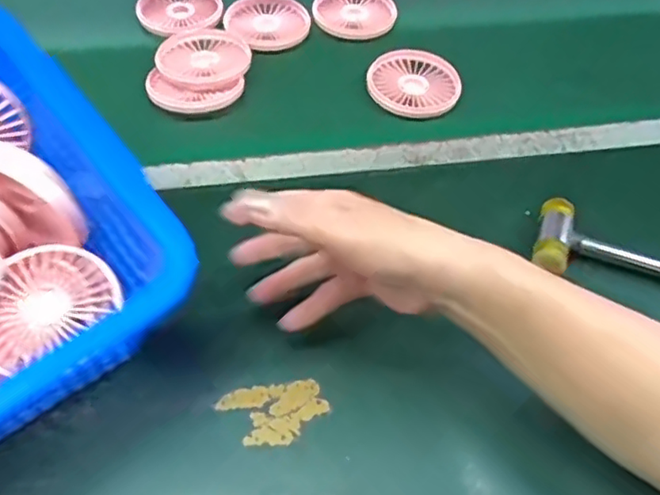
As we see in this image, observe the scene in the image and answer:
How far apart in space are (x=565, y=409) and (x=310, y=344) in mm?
162

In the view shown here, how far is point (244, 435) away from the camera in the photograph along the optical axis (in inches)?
15.24

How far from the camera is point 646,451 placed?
0.326 m

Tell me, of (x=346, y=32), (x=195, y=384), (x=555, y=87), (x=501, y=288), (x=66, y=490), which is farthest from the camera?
(x=555, y=87)

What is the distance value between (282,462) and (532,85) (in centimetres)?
54.4

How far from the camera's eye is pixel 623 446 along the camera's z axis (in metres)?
0.335

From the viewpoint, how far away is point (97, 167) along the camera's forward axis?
0.380 meters

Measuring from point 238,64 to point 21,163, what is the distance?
260mm

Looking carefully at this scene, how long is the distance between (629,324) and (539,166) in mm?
236

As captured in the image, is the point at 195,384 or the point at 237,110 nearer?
the point at 195,384

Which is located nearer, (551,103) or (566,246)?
(566,246)

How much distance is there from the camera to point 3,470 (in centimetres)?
36.7

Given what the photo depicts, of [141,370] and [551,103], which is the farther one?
[551,103]

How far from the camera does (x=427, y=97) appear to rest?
0.591 metres

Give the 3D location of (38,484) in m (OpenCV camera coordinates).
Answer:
(-0.173, 0.140, 0.363)

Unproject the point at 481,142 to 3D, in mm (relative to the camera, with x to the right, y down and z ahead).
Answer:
(134, -93, 552)

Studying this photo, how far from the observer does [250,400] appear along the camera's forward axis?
39.9cm

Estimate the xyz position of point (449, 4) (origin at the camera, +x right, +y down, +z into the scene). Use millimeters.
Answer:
(142, -290, 743)

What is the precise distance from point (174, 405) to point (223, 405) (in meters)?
0.031

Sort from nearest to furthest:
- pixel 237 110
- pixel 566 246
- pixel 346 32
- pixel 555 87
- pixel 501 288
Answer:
pixel 501 288 → pixel 566 246 → pixel 237 110 → pixel 346 32 → pixel 555 87

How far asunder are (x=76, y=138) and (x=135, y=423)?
183mm

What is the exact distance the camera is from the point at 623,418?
32.8 centimetres

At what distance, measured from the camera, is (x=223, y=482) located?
37.0cm
